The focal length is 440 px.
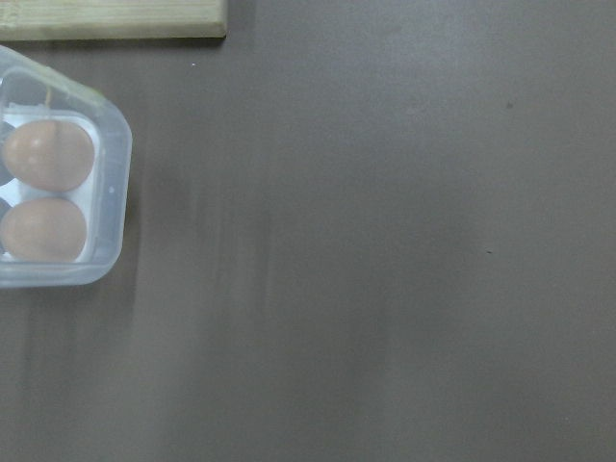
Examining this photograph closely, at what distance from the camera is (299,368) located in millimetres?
285

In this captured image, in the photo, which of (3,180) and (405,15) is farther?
(405,15)

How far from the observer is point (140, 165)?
0.301m

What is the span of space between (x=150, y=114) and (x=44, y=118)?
0.064 meters

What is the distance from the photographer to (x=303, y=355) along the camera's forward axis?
11.25 inches

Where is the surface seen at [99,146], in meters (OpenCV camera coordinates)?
(-0.125, -0.049, 0.266)

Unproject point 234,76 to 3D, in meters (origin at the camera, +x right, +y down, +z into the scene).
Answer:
(-0.051, -0.104, 0.302)

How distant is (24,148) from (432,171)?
24.0 cm

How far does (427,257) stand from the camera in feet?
0.938

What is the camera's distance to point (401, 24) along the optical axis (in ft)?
0.977

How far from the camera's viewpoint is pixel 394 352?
28.3 cm

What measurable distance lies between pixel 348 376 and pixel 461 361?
0.234 ft

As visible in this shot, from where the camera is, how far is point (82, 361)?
0.964ft

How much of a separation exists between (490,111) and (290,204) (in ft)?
0.473

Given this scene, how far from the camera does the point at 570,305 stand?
0.279 metres

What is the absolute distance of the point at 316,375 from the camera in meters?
0.284

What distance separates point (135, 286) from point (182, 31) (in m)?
0.172

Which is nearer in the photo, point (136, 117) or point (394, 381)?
point (394, 381)

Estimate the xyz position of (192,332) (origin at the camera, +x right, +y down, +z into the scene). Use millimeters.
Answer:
(-76, 67, 291)

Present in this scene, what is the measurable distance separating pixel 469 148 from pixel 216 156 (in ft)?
0.547
